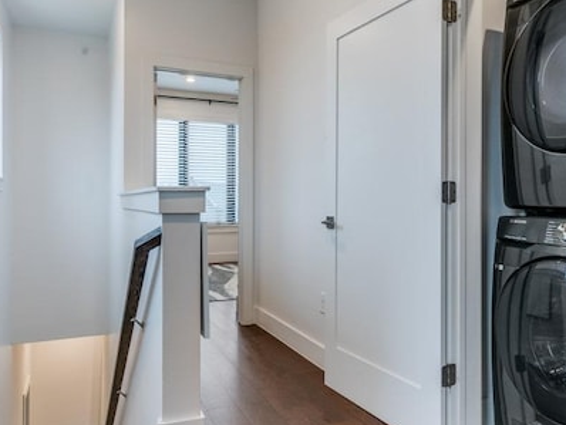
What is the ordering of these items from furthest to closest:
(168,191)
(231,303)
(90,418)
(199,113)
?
(199,113) > (90,418) > (231,303) > (168,191)

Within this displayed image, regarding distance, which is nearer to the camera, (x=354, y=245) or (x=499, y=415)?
(x=499, y=415)

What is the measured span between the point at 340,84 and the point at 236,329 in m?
2.13

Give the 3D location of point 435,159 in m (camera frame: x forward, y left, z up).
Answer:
(1.86, -0.62, 0.22)

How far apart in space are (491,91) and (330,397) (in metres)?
1.69

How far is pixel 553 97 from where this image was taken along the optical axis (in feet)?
5.58

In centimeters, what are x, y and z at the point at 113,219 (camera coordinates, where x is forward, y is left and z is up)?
(423, 159, -6)

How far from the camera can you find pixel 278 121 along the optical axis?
3.41m

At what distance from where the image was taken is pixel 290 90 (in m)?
3.21

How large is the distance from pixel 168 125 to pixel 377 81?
511 cm

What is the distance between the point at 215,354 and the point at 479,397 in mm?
1696

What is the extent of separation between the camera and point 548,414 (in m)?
1.71

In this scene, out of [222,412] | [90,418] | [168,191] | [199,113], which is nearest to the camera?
[168,191]

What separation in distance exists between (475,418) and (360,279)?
0.77m

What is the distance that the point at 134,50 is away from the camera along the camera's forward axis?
337 cm

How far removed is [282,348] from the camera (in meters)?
3.18

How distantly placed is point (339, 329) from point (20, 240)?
12.2 ft

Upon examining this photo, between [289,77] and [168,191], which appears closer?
[168,191]

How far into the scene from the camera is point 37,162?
15.4ft

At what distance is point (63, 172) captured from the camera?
480 centimetres

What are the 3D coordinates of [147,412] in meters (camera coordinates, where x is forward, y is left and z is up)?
(2.22, 0.66, -0.98)

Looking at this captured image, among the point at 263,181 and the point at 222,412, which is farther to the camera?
the point at 263,181

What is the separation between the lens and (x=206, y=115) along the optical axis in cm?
688
